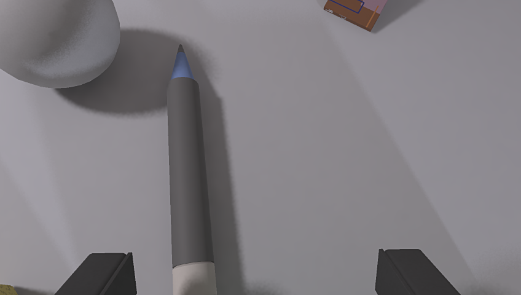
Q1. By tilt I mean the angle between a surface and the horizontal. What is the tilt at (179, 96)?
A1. 13°

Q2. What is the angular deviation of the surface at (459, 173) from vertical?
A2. 90°

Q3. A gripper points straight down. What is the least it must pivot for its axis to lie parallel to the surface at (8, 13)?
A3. 52°

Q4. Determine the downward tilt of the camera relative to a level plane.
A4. 62°

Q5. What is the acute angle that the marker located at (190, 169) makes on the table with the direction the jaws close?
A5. 82°

